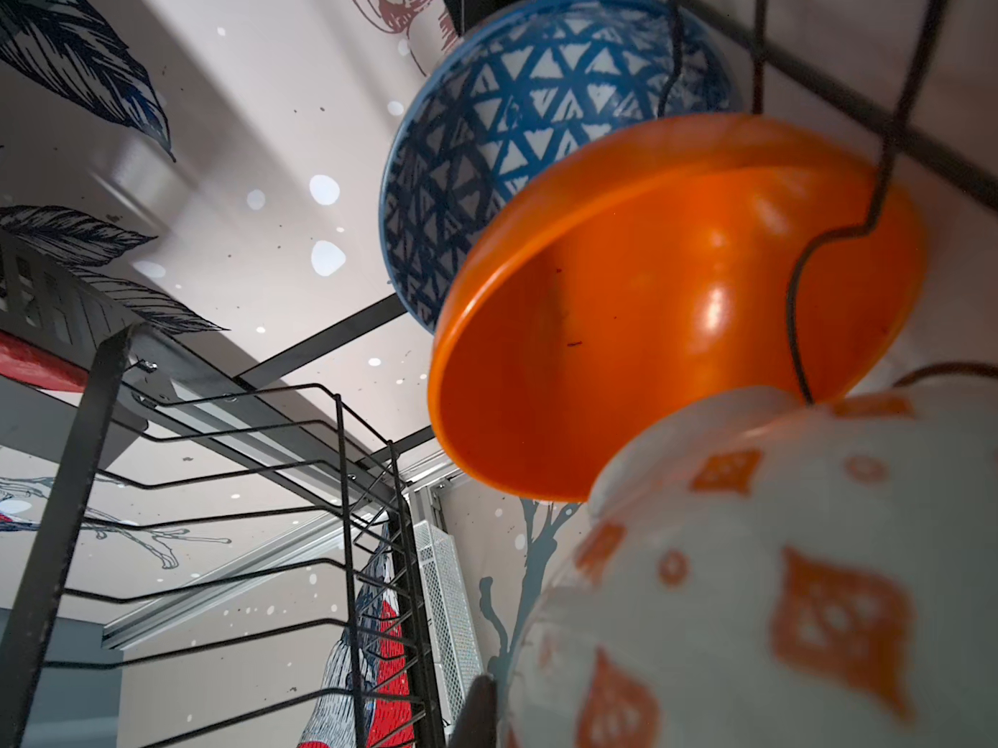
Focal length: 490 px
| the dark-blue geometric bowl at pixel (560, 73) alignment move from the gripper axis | right by 13 mm, up by 108 mm |
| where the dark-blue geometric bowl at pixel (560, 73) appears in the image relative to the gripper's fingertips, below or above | above |
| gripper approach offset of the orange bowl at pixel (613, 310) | 85 mm |
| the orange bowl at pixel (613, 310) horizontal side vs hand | right |
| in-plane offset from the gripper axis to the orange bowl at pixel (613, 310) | right by 30 mm, up by 49 mm |
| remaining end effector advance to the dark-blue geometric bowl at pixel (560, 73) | 96 mm |
